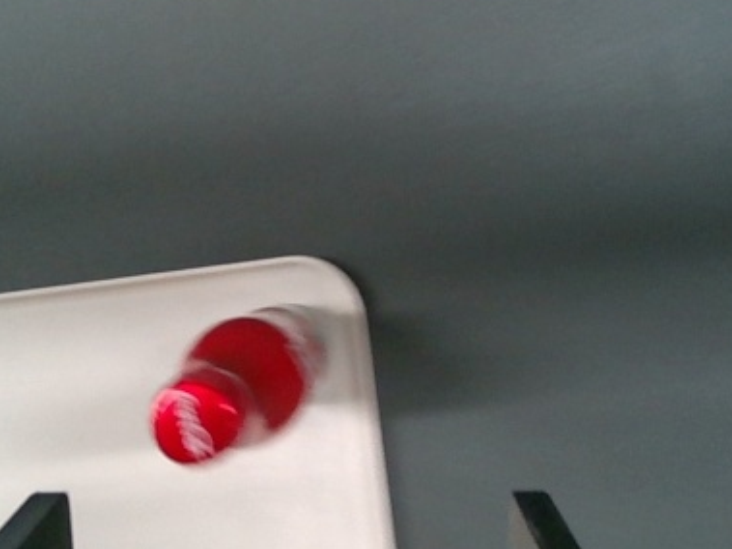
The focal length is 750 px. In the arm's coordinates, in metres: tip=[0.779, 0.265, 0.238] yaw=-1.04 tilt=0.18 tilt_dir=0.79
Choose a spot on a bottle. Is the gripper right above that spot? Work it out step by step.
Bottle: pixel (250, 370)
Where the gripper would land: (336, 370)
Error right in the picture ≈ -0.026 m
Error up in the picture ≈ 0.014 m
Picture right, in the arm's axes = (cos(yaw), sin(yaw)) = (cos(-1.04), sin(-1.04)) = (0.506, -0.862)
Picture up, in the arm's axes = (-sin(yaw), cos(yaw)) = (0.862, 0.506)
Move = error right * picture right + error up * picture up = -0.026 * (0.506, -0.862) + 0.014 * (0.862, 0.506) = (-0.001, 0.029) m
Goal = tip + move = (0.779, 0.265) + (-0.001, 0.029) = (0.778, 0.294) m
Length of the move = sqrt((-0.001)^2 + 0.029^2) = 0.029 m
Lined up (within 0.02 m)? 0.029 >= 0.02, so no
